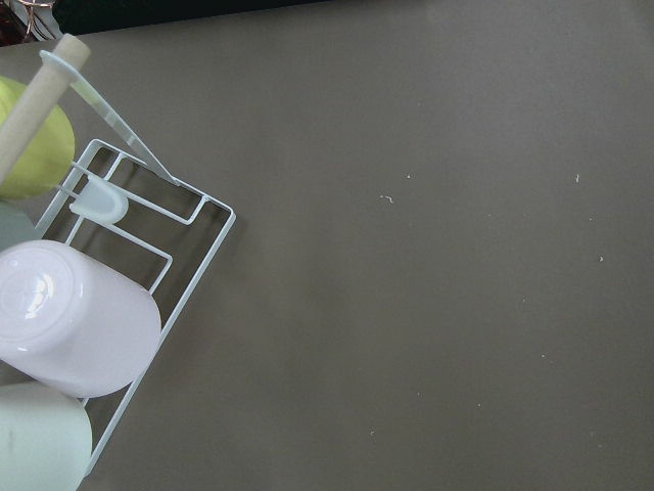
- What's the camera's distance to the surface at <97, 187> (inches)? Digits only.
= 9.0
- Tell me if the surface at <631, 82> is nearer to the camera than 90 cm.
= yes
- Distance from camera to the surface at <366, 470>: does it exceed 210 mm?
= yes
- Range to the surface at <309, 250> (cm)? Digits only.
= 38.9
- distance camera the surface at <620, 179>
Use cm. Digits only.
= 41.0
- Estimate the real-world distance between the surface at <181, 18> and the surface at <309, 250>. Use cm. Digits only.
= 23.9
